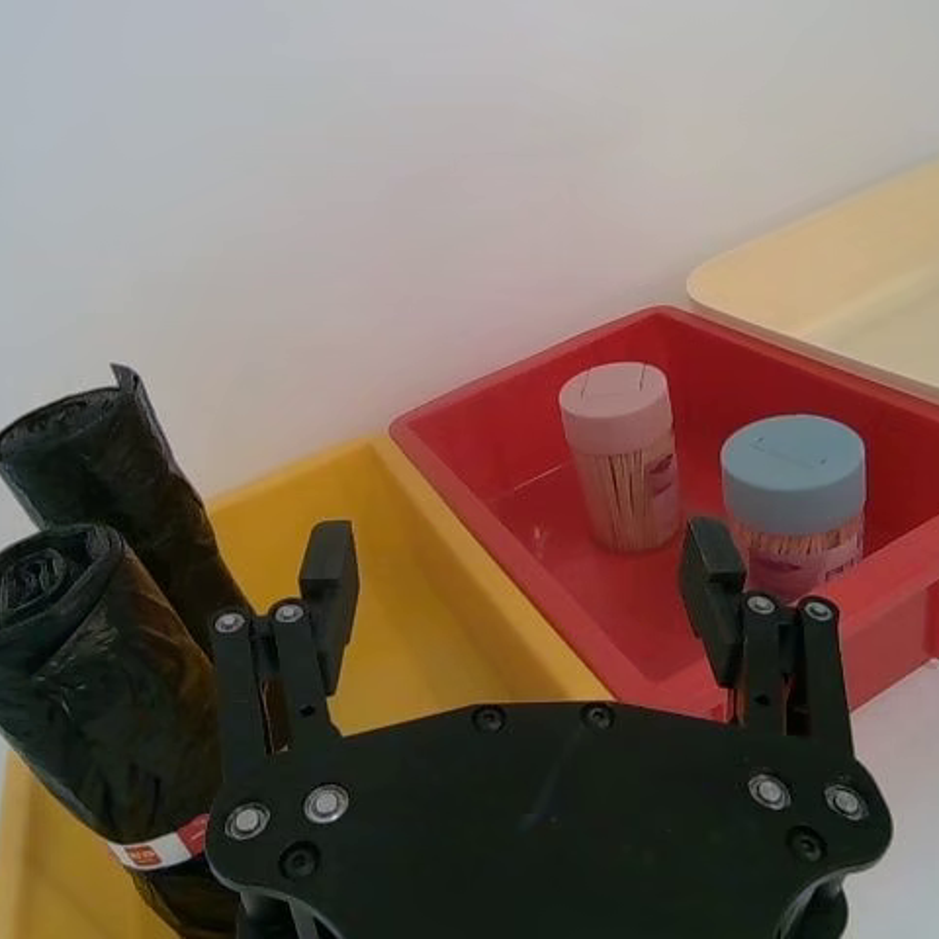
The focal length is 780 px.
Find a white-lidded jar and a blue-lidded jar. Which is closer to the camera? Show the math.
White-lidded jar: at (623, 454), depth ≈ 34.7 cm
Blue-lidded jar: at (791, 499), depth ≈ 26.4 cm
Compare the depths: 26.4 < 34.7
Answer: blue-lidded jar
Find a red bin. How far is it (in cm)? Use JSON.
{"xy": [908, 587], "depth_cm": 24.0}
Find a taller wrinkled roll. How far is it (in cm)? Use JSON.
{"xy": [114, 490], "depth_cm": 24.6}
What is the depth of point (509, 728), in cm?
11.0
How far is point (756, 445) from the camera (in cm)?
28.6
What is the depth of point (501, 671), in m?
0.314
